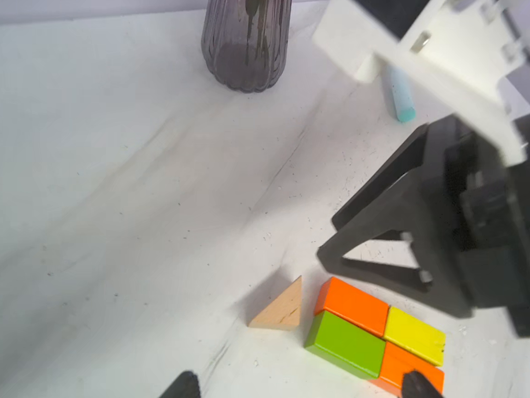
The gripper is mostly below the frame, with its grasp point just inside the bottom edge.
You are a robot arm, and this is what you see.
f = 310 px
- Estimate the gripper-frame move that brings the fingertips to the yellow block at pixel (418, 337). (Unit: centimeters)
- Right 10.4 cm, down 13.5 cm, forward 14.3 cm.
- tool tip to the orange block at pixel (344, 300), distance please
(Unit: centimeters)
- 18.8 cm.
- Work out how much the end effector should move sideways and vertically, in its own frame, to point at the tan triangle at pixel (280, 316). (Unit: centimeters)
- Left 2.0 cm, down 9.9 cm.
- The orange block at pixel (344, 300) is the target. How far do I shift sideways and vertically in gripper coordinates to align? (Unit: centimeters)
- Right 3.6 cm, down 10.3 cm.
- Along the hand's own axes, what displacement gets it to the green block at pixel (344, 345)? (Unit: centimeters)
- Right 3.3 cm, down 12.2 cm, forward 12.4 cm.
